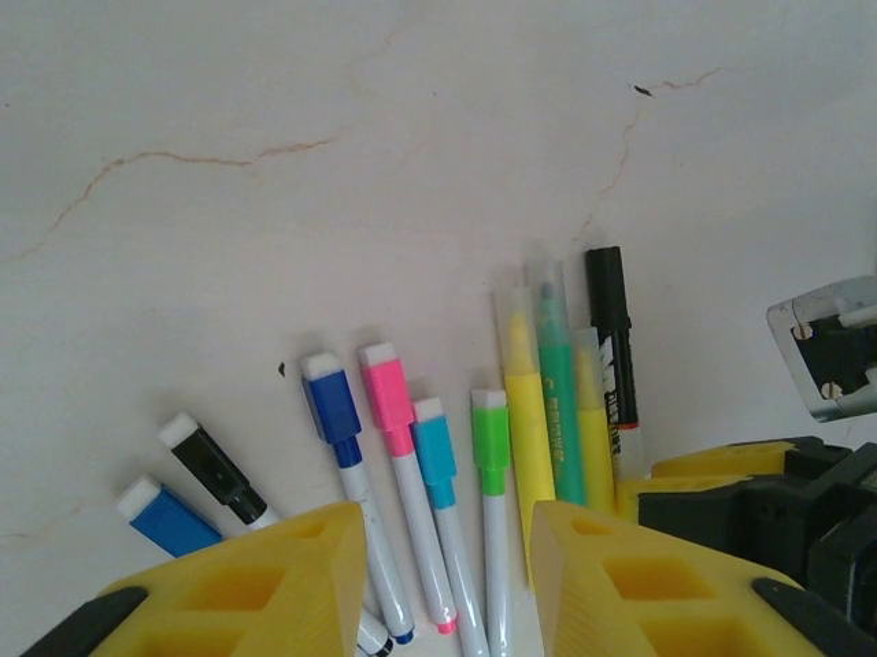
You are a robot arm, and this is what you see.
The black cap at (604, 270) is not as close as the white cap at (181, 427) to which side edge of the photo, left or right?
left
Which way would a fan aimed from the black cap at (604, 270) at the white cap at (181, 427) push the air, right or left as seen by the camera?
left
